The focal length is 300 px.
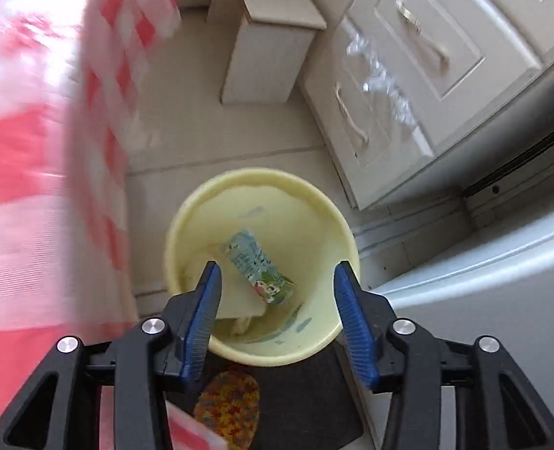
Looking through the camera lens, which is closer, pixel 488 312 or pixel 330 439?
pixel 488 312

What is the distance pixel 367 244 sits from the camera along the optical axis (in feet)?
2.245

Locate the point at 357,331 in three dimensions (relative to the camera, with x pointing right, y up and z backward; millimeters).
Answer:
(24, -33, -85)

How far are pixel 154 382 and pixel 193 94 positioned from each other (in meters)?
0.706

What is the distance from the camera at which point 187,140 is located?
0.610 m

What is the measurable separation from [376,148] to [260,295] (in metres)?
0.324

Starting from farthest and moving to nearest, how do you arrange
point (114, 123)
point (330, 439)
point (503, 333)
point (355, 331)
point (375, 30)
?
point (330, 439) → point (375, 30) → point (114, 123) → point (503, 333) → point (355, 331)

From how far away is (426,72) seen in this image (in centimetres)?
36.5

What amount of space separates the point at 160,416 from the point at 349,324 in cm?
6.4

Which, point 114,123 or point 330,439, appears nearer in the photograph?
point 114,123

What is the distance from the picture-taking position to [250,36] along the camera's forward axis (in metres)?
0.493

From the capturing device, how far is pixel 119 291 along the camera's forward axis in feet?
0.827

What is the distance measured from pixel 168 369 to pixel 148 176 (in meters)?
0.556

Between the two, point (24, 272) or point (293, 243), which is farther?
point (293, 243)

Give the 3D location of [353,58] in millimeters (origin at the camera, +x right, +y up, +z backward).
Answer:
(147, 310, -488)

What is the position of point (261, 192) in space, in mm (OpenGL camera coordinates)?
(-19, 40, -369)

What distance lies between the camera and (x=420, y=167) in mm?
442

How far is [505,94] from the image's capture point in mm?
268

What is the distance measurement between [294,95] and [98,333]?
758 millimetres

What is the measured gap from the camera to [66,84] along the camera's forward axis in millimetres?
124

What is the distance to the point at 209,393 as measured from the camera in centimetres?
42.1

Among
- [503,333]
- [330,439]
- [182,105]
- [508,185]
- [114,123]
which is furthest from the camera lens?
[508,185]

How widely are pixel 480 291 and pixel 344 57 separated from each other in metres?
0.485
